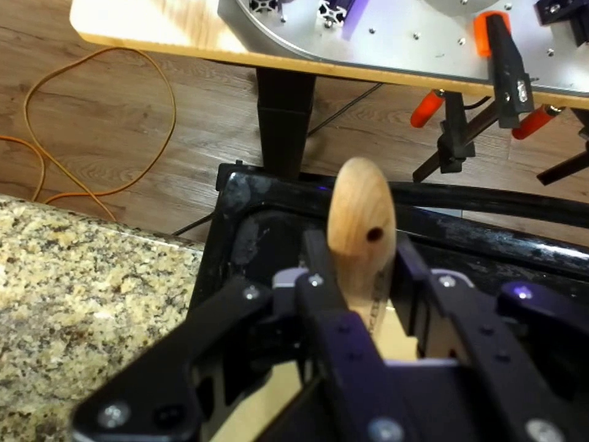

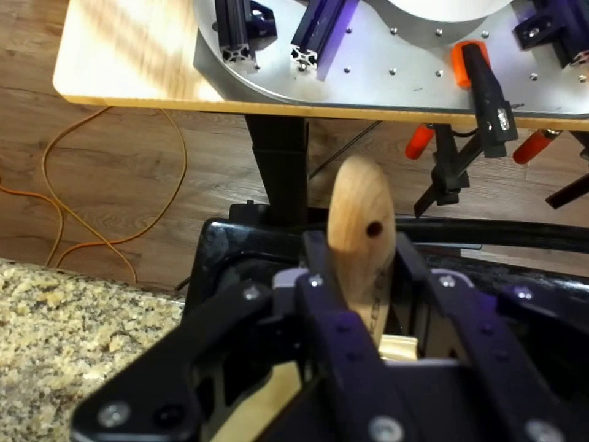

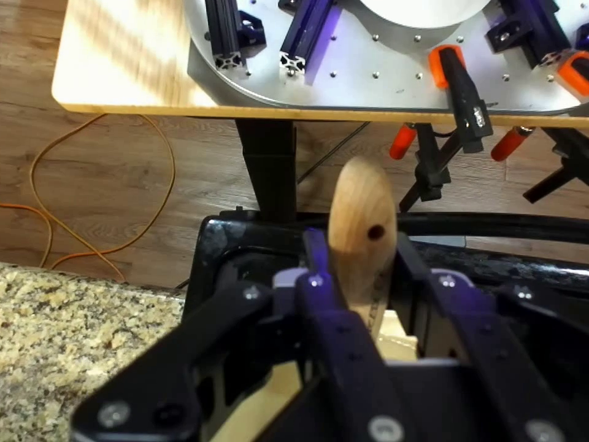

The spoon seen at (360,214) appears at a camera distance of 152 mm.
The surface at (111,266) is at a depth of 1265 mm.
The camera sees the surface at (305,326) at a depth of 112 mm.
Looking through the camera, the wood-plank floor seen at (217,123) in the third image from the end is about 1305 mm away.
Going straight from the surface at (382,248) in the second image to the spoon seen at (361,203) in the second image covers 17 mm.
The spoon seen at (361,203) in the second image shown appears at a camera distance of 150 mm.
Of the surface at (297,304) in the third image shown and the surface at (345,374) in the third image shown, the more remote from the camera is the surface at (297,304) in the third image shown.
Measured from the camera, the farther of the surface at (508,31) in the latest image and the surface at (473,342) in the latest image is the surface at (508,31) in the latest image.
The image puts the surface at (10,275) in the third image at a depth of 415 mm.
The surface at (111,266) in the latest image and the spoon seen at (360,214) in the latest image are 1246 mm apart.
